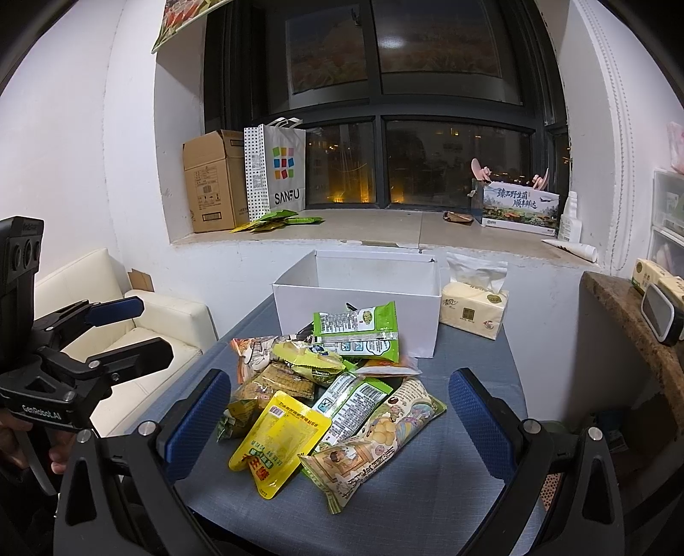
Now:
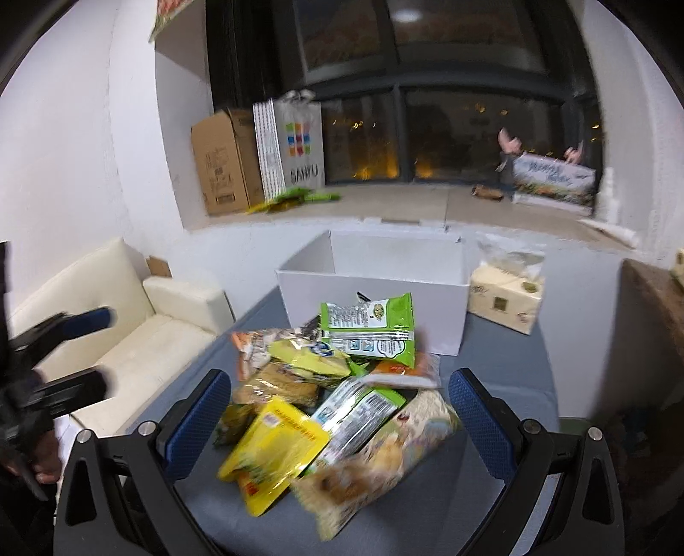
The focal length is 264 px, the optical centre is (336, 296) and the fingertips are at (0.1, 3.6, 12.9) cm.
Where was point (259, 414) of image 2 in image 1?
[264, 407]
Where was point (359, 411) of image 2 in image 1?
[354, 399]
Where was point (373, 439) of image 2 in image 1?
[369, 419]
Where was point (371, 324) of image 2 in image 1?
[361, 328]
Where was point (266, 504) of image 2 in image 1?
[278, 485]
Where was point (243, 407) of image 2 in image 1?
[249, 403]
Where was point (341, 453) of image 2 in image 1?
[342, 435]
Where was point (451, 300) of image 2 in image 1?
[427, 308]
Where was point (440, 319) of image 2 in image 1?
[417, 327]
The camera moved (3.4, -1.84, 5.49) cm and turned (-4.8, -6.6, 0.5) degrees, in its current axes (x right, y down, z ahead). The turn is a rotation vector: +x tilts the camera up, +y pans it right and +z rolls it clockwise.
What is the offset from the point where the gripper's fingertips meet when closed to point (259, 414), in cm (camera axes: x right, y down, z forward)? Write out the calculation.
Match in image 1: (264, 407)
Lens distortion: significant, but it mostly cancels in the depth
Corrected for the turn = (264, 407) rotated by (4.8, 6.6, -0.5) degrees = (298, 380)
Parallax in x = 298 - 259 = 39 px
Pixels from centre = 298 - 336 = -38 px
Depth = (focal length * move right - pixels from centre * move ahead) / parallax = (264 * 3.4 - (-38) * 5.49) / 39 = (897.6 - (-208.62)) / 39 = 1106.22 / 39 = 28.4 cm
Right of the camera ~ -9.3 cm
Down from the camera ~ 14.2 cm
From the fingertips = (right, down, depth) - fingertips = (-9.3, 14.2, 28.4) - (0.1, 3.6, 12.9) = (-9.4, 10.6, 15.5) cm
Between the fingers? no
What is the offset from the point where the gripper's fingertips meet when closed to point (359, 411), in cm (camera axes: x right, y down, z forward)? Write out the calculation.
Match in image 1: (354, 399)
Lens distortion: small
Corrected for the turn = (354, 399) rotated by (4.8, 6.6, -0.5) degrees = (385, 375)
Parallax in y = 375 - 411 = -36 px
Pixels from centre = 375 - 296 = 79 px
Depth = (focal length * move down - pixels from centre * move ahead) / parallax = (264 * (-1.84) - 79 * 5.49) / (-36) = (-485.76 - 433.71) / (-36) = -919.47 / (-36) = 25.5 cm
Right of the camera ~ 2.4 cm
Down from the camera ~ 12.1 cm
From the fingertips = (right, down, depth) - fingertips = (2.4, 12.1, 25.5) - (0.1, 3.6, 12.9) = (2.3, 8.5, 12.6) cm
Between the fingers? no
